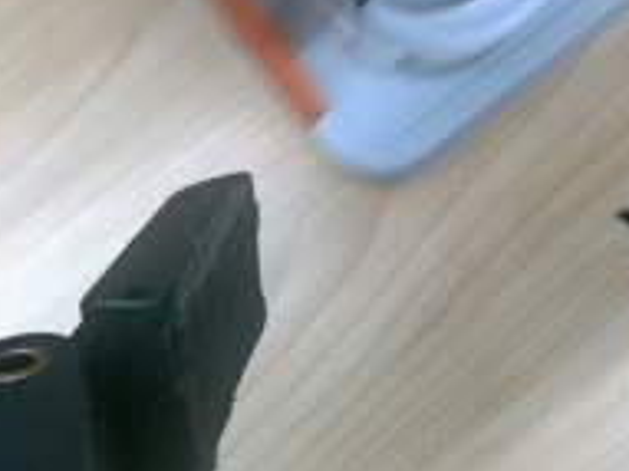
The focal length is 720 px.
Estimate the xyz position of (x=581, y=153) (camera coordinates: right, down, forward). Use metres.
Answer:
(0.086, -0.026, 0.221)

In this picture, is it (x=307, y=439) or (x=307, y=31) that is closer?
(x=307, y=439)

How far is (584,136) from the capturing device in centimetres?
22.1

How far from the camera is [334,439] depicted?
216 millimetres

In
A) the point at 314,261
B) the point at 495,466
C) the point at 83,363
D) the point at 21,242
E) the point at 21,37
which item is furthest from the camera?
the point at 21,37

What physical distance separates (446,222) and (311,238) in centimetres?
4.4

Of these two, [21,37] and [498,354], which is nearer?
[498,354]

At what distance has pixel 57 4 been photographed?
0.28 m

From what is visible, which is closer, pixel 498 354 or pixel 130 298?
pixel 130 298

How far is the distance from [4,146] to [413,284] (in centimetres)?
15.3

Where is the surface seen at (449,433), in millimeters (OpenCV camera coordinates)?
(40, 59, 209)

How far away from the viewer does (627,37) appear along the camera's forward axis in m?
0.23

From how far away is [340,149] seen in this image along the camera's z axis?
22.6 cm

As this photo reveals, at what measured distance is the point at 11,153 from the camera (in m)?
0.27

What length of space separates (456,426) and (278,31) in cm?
14.1

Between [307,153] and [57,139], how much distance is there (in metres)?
0.09

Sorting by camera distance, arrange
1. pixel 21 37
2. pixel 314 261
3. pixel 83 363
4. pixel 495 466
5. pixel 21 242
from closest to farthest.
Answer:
pixel 83 363, pixel 495 466, pixel 314 261, pixel 21 242, pixel 21 37

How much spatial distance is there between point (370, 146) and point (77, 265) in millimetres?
106

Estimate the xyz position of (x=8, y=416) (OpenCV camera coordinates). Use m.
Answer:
(-0.028, 0.017, 0.070)

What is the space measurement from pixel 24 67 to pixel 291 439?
0.541 ft

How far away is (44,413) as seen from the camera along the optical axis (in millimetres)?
70

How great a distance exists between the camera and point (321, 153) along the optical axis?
24.0 cm

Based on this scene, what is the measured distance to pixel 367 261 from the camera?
0.746ft
